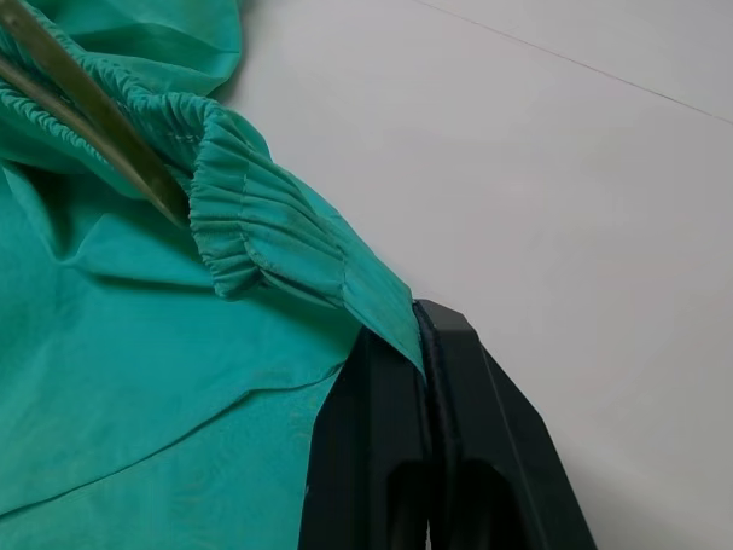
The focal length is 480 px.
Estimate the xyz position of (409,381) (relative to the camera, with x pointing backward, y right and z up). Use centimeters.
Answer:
(-6.8, 0.6, -1.5)

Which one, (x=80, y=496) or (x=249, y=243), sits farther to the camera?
(x=80, y=496)

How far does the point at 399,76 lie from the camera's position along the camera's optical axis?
0.840 ft

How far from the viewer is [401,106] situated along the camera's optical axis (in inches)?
9.59

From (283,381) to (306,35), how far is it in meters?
0.23

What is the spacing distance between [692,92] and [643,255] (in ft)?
0.41

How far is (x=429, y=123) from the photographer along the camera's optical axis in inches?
9.36

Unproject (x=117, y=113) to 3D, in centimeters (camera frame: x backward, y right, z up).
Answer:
(-8.8, -4.7, 3.1)

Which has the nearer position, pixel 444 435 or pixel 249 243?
pixel 444 435

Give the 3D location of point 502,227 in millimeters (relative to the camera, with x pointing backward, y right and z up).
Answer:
(-206, 59, 20)

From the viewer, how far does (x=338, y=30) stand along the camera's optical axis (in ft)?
0.90

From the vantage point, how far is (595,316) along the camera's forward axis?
18.5 cm

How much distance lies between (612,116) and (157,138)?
232 millimetres

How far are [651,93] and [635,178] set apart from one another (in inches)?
2.64

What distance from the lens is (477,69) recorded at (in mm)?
261

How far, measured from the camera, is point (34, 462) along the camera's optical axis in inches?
4.97

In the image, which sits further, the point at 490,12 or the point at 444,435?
the point at 490,12

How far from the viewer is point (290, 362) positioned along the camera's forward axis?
111mm

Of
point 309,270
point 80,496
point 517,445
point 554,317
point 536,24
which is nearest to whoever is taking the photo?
point 517,445

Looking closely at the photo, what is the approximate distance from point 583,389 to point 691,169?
0.13m

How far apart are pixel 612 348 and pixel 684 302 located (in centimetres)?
3.9

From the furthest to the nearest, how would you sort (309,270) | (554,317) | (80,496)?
(554,317) → (80,496) → (309,270)

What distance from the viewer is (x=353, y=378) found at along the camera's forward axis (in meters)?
0.07
